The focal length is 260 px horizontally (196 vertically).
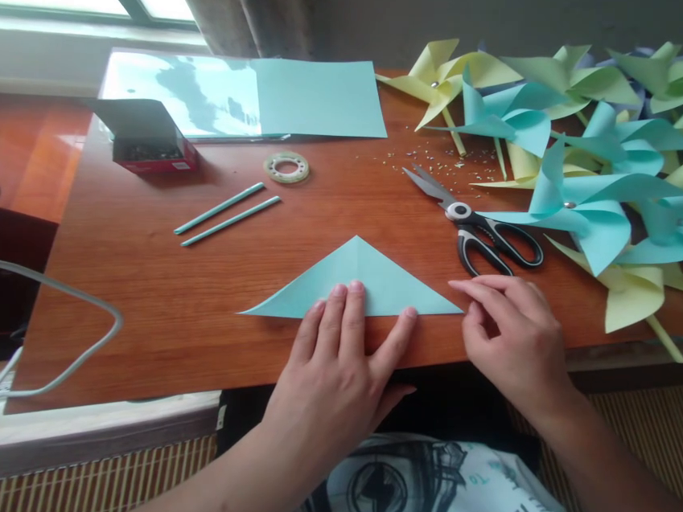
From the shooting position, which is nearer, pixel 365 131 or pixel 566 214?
pixel 566 214

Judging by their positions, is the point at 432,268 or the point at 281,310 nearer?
the point at 281,310

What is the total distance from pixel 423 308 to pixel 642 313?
217 mm

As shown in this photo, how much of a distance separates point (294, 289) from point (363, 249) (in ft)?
0.27

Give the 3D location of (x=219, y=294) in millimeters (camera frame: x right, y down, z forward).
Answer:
(-105, 45, 246)

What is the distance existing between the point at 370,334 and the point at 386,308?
0.109 ft

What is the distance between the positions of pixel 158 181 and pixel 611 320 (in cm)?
48.7

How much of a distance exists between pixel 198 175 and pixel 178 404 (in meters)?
0.45

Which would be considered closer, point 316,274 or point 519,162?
point 316,274

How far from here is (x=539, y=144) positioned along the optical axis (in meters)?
0.25

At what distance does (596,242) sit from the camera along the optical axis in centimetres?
21.7

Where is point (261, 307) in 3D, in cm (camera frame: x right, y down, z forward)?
(-6.3, 5.6, 22.1)

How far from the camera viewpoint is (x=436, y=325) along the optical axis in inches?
9.20

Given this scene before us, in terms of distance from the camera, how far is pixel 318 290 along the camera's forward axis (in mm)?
241

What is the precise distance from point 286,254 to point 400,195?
0.15 m

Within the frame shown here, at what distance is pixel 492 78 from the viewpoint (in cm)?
28.0

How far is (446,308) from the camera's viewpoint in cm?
23.4

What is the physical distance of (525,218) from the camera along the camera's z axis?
252 mm

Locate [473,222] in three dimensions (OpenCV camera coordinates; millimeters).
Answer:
(141, -47, 254)

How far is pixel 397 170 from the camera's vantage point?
0.28 m

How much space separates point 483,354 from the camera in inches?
7.50
